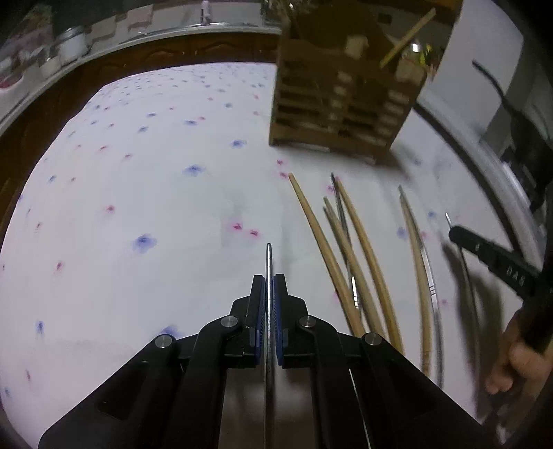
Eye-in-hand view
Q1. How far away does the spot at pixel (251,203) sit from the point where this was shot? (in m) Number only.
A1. 0.171

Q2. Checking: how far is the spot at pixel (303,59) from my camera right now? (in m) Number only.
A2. 0.134

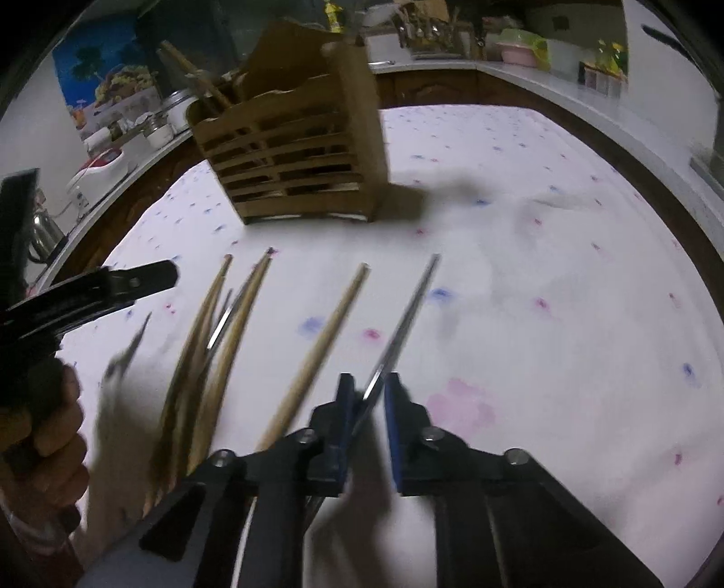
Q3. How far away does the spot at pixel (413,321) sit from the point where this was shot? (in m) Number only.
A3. 0.138

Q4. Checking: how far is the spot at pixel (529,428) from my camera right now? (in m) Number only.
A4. 0.093

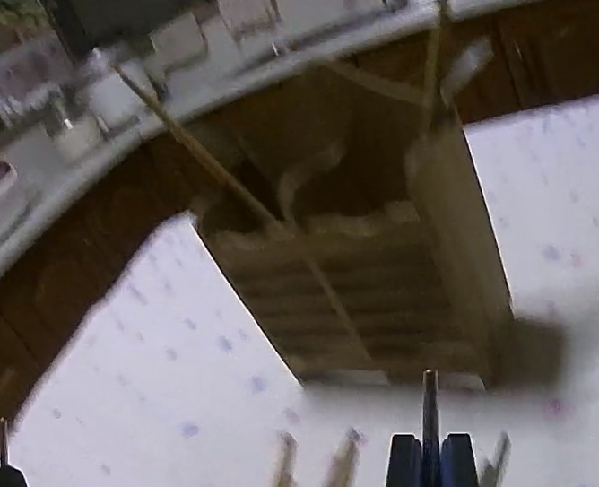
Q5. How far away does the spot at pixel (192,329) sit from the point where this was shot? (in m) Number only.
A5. 0.484

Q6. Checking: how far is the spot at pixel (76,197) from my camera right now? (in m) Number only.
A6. 1.342

